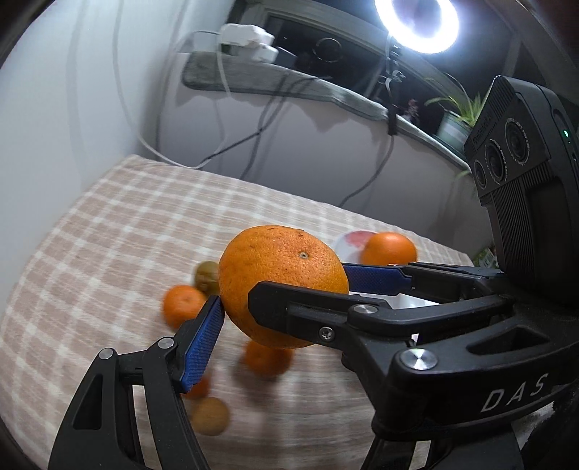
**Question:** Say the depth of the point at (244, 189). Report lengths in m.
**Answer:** 0.327 metres

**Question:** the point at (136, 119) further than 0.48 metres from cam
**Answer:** no

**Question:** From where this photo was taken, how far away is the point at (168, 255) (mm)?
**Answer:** 207 millimetres

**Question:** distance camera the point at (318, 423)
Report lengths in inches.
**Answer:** 5.2 inches

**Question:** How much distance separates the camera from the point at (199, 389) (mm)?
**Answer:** 122 millimetres

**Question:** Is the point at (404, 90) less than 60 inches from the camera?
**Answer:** yes

